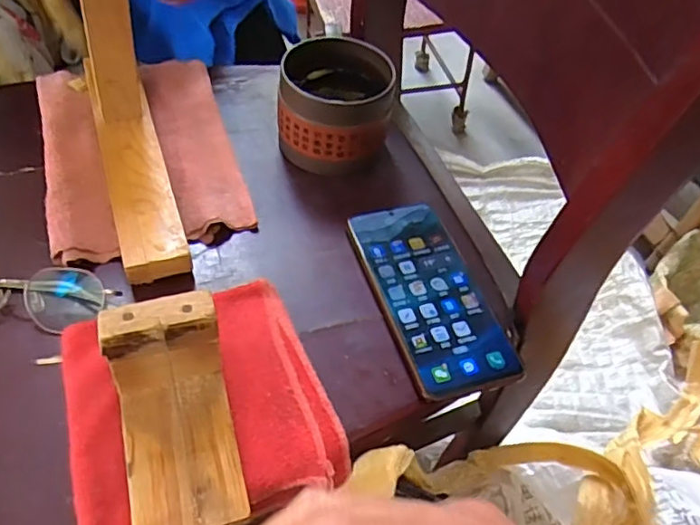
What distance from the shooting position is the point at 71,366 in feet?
1.211

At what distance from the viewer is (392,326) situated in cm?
41.7

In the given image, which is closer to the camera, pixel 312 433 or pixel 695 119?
pixel 695 119

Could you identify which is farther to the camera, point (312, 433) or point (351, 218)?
point (351, 218)

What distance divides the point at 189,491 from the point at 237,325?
4.57 inches

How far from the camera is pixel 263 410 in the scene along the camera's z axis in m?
0.366

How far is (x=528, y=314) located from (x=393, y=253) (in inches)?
4.21

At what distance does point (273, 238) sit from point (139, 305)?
0.163 metres

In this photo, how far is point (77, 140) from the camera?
0.493 metres

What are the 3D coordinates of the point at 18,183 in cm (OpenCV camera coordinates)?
(-26.8, -6.4, 47.2)

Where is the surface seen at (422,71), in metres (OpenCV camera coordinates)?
(0.162, -0.429, 1.327)

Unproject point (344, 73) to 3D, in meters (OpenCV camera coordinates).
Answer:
(-0.005, -0.164, 0.514)

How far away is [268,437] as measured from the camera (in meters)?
0.358

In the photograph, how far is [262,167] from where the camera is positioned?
1.653ft

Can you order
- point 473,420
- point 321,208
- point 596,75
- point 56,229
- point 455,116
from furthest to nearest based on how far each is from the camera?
1. point 455,116
2. point 473,420
3. point 321,208
4. point 56,229
5. point 596,75

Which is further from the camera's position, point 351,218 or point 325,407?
point 351,218

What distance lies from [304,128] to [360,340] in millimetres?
180

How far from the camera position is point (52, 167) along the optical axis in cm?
46.7

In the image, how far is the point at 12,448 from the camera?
34.1 cm

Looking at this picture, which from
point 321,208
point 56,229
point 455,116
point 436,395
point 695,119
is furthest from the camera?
point 455,116

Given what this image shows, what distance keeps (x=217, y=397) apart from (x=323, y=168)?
0.238 m

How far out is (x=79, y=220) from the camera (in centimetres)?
43.3

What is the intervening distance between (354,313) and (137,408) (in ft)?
0.531
